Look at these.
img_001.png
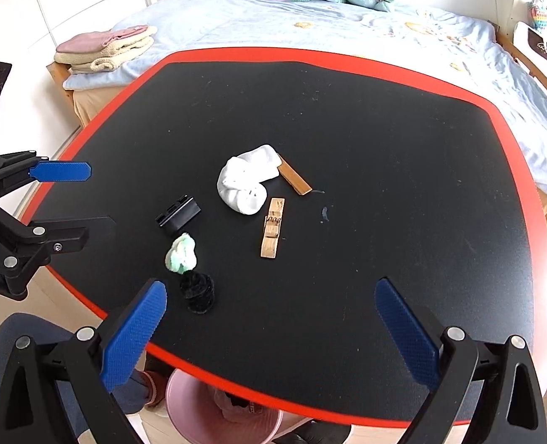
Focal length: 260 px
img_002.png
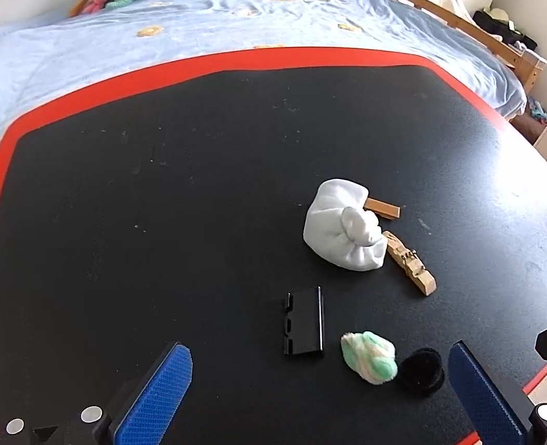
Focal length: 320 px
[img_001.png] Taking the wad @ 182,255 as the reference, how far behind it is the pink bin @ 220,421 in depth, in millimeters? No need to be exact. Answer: 250 millimeters
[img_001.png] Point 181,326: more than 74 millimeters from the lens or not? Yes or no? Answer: Yes
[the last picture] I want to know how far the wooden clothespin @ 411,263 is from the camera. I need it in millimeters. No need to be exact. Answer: 215 millimeters
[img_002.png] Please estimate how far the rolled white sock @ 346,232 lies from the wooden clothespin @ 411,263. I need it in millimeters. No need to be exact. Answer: 60 millimeters
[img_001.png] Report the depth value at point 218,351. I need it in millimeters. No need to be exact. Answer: 174 millimeters
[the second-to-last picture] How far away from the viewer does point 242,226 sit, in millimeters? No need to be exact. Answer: 229 millimeters
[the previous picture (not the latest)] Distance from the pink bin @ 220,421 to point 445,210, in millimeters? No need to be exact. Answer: 596 millimeters
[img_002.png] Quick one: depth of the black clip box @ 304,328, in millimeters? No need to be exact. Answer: 187 millimeters
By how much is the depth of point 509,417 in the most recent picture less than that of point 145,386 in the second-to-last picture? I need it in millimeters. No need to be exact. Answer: 355 millimeters
